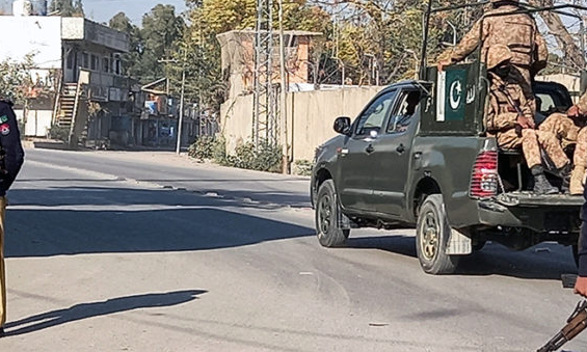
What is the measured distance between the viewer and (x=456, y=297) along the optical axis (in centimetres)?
987

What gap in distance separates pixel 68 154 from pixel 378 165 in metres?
40.4

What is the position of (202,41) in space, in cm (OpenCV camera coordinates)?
(-499, -738, 6113)

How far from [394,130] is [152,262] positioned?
3014 millimetres

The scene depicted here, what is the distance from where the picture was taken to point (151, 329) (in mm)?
8238

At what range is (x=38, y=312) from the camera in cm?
891

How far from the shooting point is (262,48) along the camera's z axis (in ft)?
141

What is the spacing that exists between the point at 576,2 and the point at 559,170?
14057 millimetres

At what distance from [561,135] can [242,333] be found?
3761mm

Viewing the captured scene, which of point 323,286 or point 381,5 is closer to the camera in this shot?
point 323,286

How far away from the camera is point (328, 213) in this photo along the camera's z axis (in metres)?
13.6

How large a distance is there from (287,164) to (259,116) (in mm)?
2924

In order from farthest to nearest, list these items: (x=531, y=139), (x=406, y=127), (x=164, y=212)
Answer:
(x=164, y=212), (x=406, y=127), (x=531, y=139)

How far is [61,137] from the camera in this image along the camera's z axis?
65280 millimetres

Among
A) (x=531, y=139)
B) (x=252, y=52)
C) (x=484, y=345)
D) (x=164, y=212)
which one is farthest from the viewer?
(x=252, y=52)

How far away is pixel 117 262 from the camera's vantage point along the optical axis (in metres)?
12.0

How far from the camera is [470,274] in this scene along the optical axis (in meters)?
11.4

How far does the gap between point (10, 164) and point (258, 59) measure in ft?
102

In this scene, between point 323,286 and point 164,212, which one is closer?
point 323,286

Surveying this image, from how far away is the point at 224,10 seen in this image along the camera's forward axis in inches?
2435

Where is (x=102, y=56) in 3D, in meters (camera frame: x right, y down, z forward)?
(-13.61, -8.51, 79.94)

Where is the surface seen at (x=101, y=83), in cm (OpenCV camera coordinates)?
(-1303, -627, 7610)

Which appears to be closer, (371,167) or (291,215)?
(371,167)
